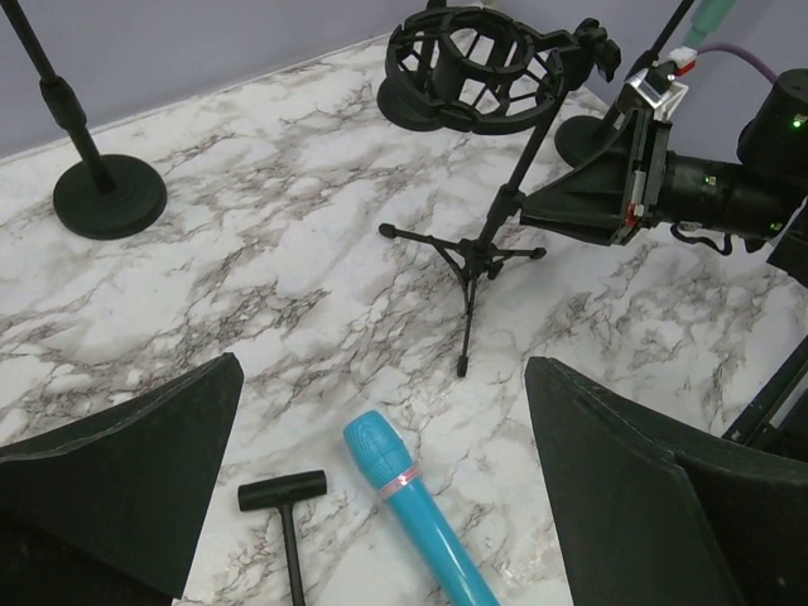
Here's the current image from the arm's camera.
1. The blue microphone at pixel (376, 448) closer than 0.39 m to the fingertips?
yes
